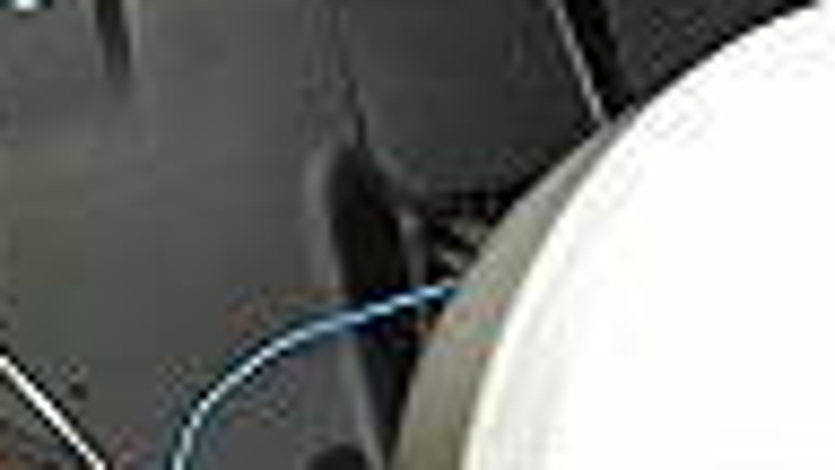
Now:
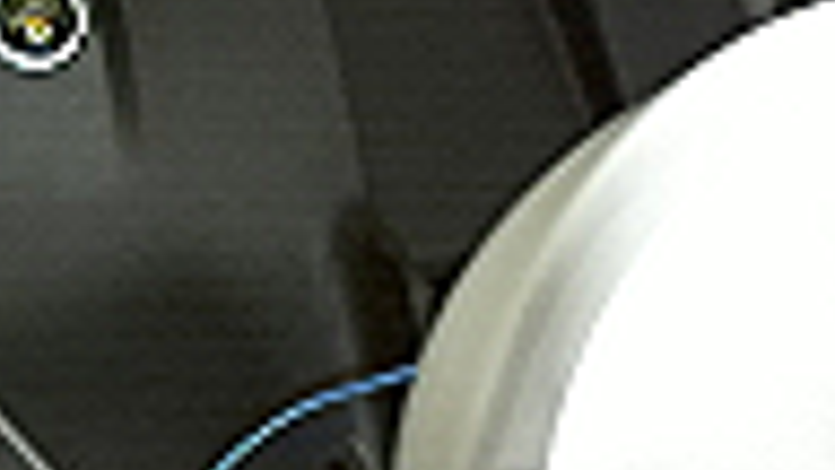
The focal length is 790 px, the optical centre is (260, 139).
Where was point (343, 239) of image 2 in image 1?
[333, 177]
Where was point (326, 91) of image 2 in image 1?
[316, 31]
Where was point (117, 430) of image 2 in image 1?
[108, 361]
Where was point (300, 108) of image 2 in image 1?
[290, 48]
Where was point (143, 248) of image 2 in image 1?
[134, 184]
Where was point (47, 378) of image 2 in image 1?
[39, 310]
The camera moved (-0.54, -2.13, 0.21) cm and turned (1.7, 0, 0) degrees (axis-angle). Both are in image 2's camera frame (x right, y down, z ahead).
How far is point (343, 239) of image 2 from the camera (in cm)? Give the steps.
Same point in image 1: (333, 177)
Lens distortion: small
Corrected for the turn = (333, 177) rotated by (-1.7, 0, 0) degrees = (333, 201)
Parallax in y = 201 - 239 = -38 px
Pixels from centre = 201 - 139 = 62 px
Depth = (focal length × move down - pixels from centre × move ahead) / parallax = (790 × (-2.13) - 62 × 0.21) / (-38) = (-1682.7 - 13.02) / (-38) = -1695.72 / (-38) = 44.6 cm
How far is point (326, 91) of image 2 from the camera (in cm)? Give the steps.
Same point in image 1: (316, 31)
Lens distortion: small
Corrected for the turn = (316, 31) rotated by (-1.7, 0, 0) degrees = (316, 55)
Parallax in y = 55 - 91 = -36 px
Pixels from centre = 55 - 139 = -84 px
Depth = (focal length × move down - pixels from centre × move ahead) / parallax = (790 × (-2.13) - (-84) × 0.21) / (-36) = (-1682.7 - (-17.64)) / (-36) = -1665.06 / (-36) = 46.3 cm
